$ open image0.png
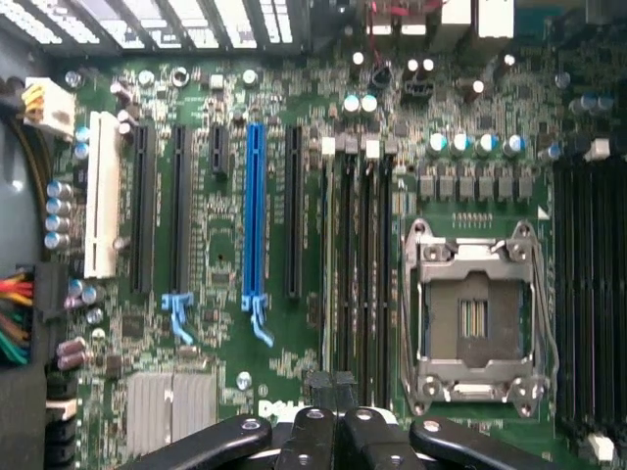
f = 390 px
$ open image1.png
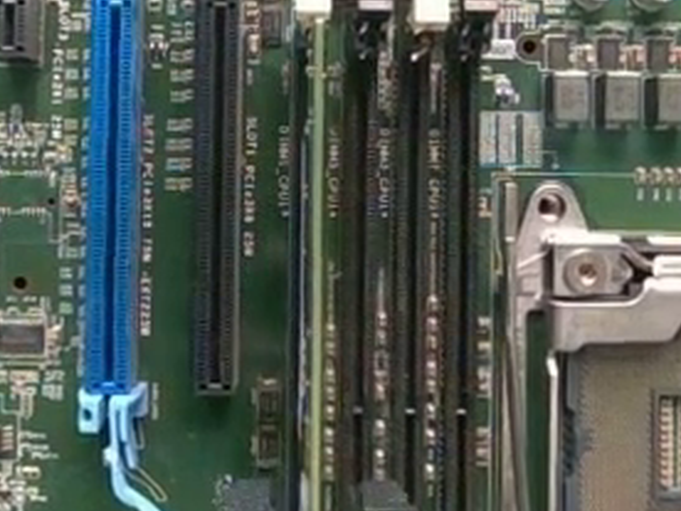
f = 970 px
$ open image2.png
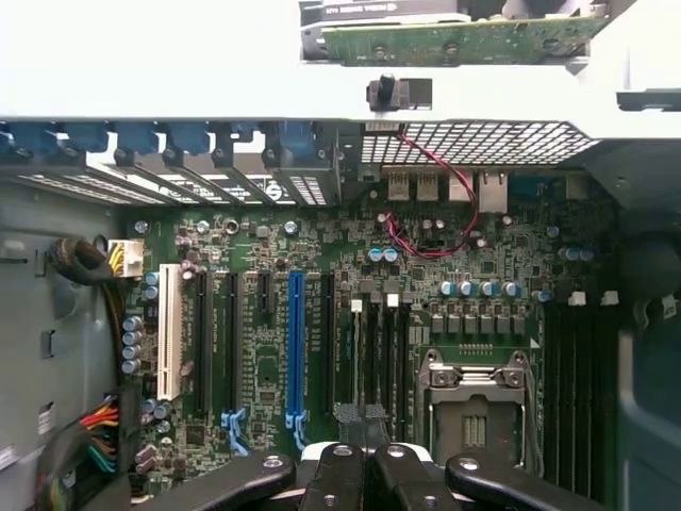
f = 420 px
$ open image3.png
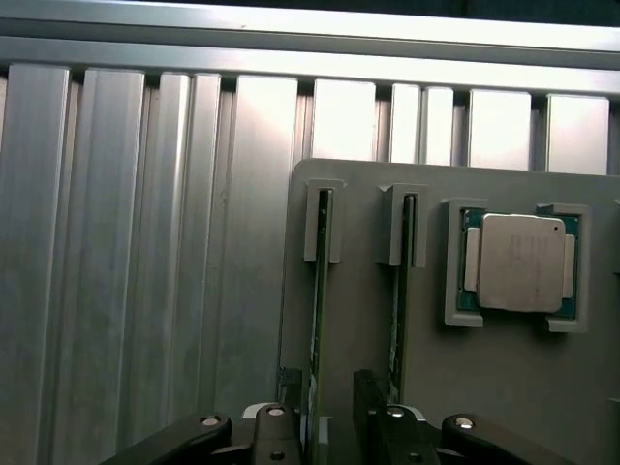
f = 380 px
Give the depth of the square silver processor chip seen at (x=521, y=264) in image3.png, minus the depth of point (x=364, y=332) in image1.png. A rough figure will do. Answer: -1 inch
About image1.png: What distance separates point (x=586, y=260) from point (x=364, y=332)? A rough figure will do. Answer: ~2 inches
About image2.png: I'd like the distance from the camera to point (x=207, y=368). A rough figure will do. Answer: ~11 inches
